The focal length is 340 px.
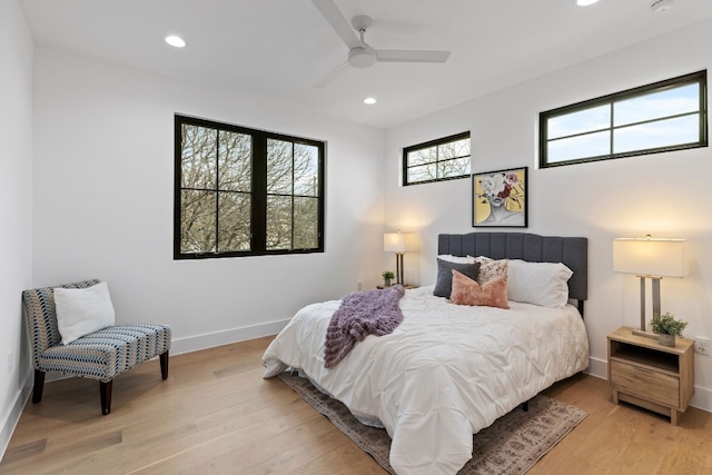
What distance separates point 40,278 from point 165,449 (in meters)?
1.88

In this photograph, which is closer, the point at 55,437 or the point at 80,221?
the point at 55,437

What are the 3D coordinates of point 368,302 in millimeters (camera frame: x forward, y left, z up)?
(2934, -109, -550)

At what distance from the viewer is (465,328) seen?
7.66 ft

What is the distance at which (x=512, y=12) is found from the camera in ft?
7.79

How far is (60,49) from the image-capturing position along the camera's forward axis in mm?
2852

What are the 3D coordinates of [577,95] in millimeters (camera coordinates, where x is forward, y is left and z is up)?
(3104, -2000, 1283)

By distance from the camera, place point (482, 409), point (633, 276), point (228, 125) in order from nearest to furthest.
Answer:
point (482, 409), point (633, 276), point (228, 125)

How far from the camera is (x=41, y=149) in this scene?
109 inches

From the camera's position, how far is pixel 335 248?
4648mm

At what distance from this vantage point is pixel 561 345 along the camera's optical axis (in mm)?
2645

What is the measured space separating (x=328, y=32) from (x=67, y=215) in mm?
2616

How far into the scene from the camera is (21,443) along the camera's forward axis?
203 cm

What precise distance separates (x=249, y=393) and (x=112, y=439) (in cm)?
88

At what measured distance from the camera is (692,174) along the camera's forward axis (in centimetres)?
252

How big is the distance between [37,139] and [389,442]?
137 inches

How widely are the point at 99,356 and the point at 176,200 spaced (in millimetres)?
1652

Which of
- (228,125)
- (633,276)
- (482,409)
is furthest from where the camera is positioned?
(228,125)

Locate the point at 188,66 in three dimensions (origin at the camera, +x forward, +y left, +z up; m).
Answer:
(3.15, 1.53, 1.57)

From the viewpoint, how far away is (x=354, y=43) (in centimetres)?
232

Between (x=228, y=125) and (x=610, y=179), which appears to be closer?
(x=610, y=179)

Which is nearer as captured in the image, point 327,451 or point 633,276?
point 327,451

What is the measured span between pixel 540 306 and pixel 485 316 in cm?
68
